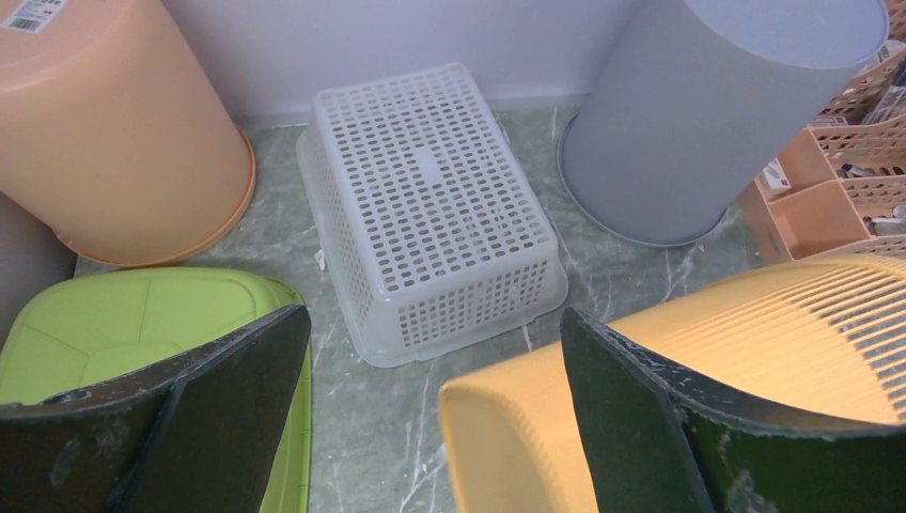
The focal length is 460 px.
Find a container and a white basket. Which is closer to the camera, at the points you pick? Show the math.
Container: at (127, 162), depth ≈ 41.6 cm
White basket: at (438, 239), depth ≈ 46.4 cm
Comparison: 41.6 < 46.4
Answer: container
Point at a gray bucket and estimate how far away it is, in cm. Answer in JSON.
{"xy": [724, 70], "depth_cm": 38.5}
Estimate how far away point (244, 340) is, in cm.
10.7
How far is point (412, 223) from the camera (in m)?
0.47
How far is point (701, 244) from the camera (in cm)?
60.4
